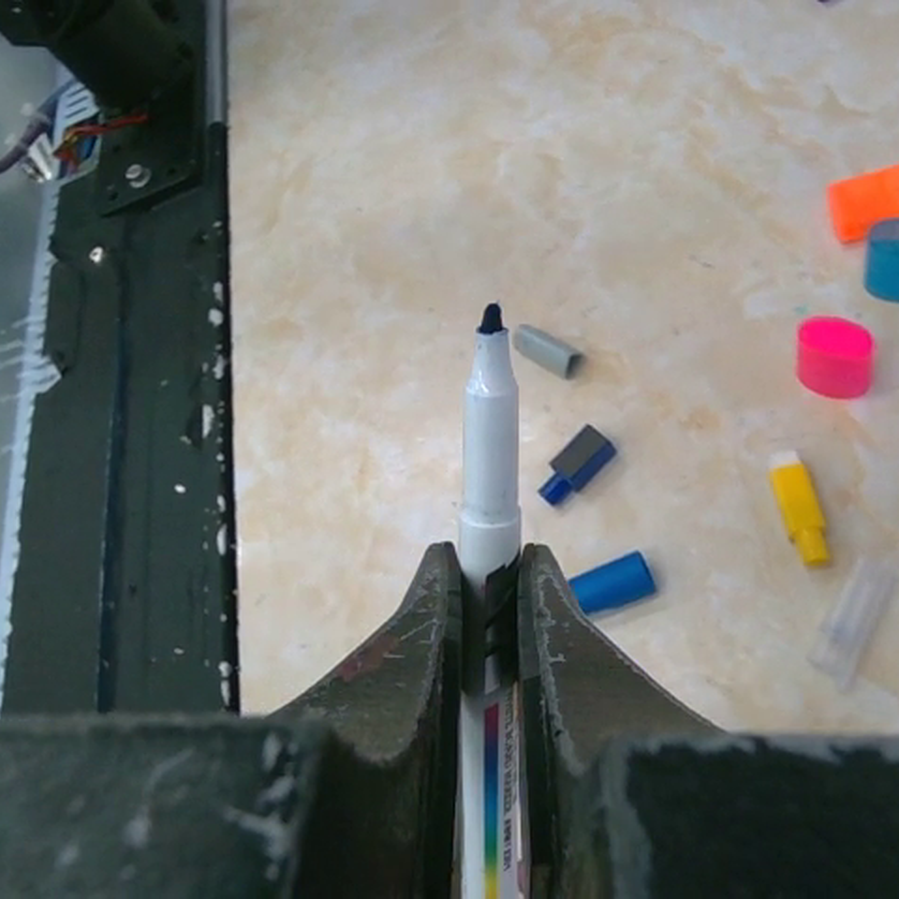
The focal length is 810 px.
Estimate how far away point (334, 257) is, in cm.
41.0
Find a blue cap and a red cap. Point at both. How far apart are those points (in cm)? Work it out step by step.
Blue cap: at (615, 585), depth ≈ 28.5 cm
Red cap: at (836, 347), depth ≈ 27.4 cm
Difference across the image ≈ 11.1 cm
Depth difference = 28.5 − 27.4 = 1.1 cm
Total distance = √(difference across the image² + depth difference²) = √(11.1² + 1.1²) = 11.2 cm
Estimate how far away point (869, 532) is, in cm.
27.7
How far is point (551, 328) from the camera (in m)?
0.350
